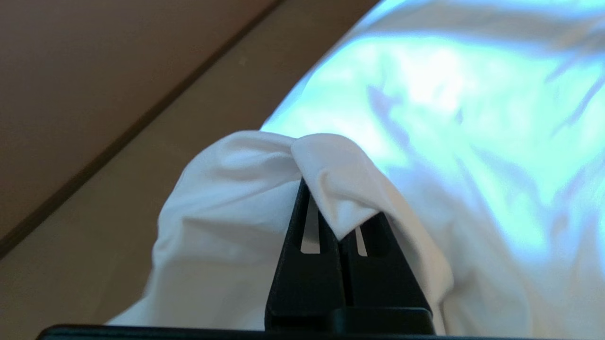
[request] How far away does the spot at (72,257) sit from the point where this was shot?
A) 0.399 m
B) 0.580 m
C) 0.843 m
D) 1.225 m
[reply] C
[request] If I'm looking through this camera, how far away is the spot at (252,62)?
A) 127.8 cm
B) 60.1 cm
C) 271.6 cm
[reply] A
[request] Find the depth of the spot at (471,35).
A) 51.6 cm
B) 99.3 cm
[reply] A
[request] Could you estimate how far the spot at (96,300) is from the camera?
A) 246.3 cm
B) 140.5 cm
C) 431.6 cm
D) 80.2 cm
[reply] D
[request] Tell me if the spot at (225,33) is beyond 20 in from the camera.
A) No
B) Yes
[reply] B
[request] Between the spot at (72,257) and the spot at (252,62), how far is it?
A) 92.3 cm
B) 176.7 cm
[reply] A
